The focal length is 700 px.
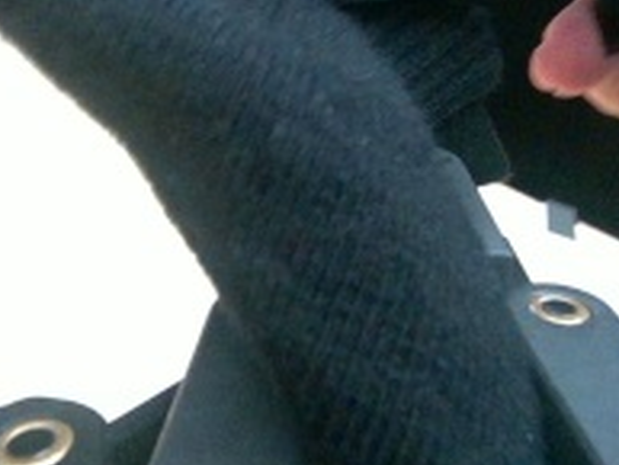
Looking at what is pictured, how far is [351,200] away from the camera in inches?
2.47

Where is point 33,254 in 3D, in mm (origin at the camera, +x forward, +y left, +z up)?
(303, 120, -9)

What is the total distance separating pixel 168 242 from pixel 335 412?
28.2 cm

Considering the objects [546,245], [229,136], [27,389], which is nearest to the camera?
[229,136]

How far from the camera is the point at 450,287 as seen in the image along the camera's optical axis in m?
0.066

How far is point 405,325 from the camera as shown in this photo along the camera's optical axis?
0.063 m

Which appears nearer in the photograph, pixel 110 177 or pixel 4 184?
pixel 4 184

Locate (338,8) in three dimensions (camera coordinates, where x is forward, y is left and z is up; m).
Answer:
(0.088, -0.004, 0.029)

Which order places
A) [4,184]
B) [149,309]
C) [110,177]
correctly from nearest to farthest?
1. [149,309]
2. [4,184]
3. [110,177]

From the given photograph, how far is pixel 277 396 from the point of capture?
6.9 cm

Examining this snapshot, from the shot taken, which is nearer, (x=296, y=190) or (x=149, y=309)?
(x=296, y=190)

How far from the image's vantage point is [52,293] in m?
0.286

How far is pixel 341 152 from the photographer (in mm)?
63

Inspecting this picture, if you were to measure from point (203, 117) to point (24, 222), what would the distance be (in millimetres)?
286

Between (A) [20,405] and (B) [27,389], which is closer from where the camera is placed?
(A) [20,405]

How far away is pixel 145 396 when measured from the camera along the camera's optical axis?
0.255 m

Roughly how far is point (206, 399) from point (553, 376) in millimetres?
33

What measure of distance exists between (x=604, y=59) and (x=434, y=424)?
114 mm

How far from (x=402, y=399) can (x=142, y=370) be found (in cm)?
21.8

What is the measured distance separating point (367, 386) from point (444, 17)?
6.1 centimetres

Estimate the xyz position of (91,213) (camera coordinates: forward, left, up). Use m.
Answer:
(0.339, 0.106, 0.010)

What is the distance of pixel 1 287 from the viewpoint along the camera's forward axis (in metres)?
0.281

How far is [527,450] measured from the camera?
64mm
